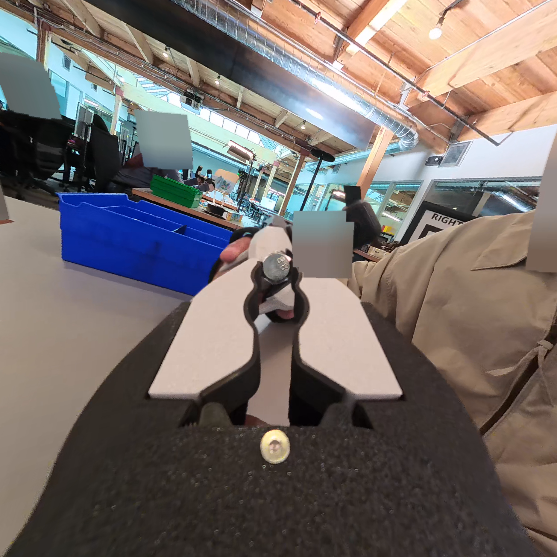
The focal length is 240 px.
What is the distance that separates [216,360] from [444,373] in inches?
14.88

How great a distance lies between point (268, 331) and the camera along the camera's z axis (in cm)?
40.6

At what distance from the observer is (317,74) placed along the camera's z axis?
3.235 metres

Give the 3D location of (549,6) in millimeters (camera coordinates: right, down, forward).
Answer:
(2422, -2436, 2154)

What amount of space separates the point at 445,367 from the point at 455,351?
0.083ft

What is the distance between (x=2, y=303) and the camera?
256mm

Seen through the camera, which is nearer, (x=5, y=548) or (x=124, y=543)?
(x=124, y=543)

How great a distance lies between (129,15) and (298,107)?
2463 mm

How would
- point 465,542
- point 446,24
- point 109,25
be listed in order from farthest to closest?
point 109,25 > point 446,24 > point 465,542

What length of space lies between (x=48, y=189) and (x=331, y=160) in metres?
3.784

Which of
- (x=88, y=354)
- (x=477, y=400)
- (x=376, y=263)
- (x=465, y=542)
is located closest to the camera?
(x=465, y=542)

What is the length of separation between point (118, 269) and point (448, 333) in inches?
20.30

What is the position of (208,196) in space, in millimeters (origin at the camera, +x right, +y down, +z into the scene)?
(-796, -936, 2748)

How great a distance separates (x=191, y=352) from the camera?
74mm

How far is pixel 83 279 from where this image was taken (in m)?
0.353

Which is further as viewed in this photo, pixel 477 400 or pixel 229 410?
pixel 477 400

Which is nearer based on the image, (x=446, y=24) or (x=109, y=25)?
(x=446, y=24)

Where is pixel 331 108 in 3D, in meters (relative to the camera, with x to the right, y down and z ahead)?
(0.847, -2.722, 3.848)

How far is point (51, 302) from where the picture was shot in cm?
28.5

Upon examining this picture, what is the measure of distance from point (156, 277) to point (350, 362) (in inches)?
15.99

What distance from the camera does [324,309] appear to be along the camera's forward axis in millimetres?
90

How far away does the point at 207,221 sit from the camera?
5.961ft

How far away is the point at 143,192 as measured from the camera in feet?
5.052
